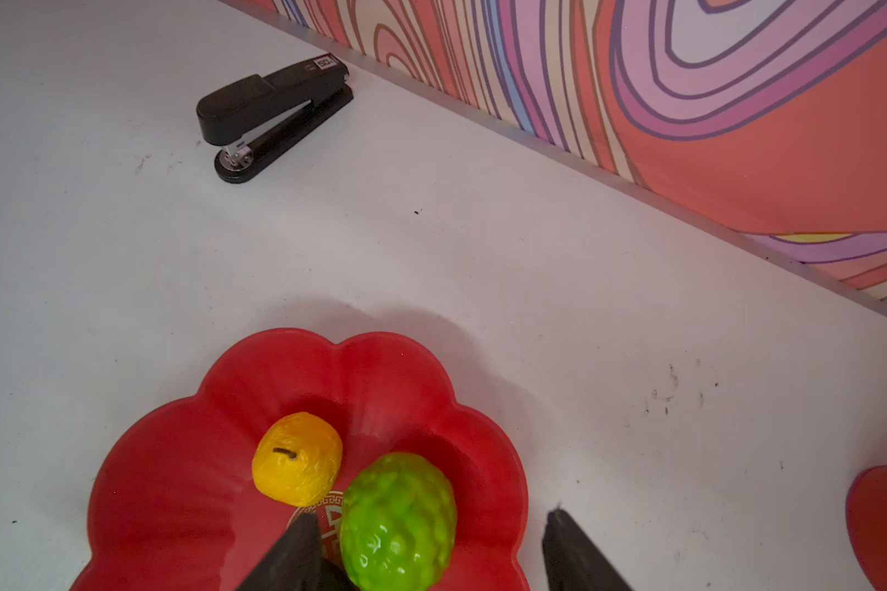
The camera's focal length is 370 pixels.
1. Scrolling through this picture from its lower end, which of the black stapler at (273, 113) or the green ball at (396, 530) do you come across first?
The green ball
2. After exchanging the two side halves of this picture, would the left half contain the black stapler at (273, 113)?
No
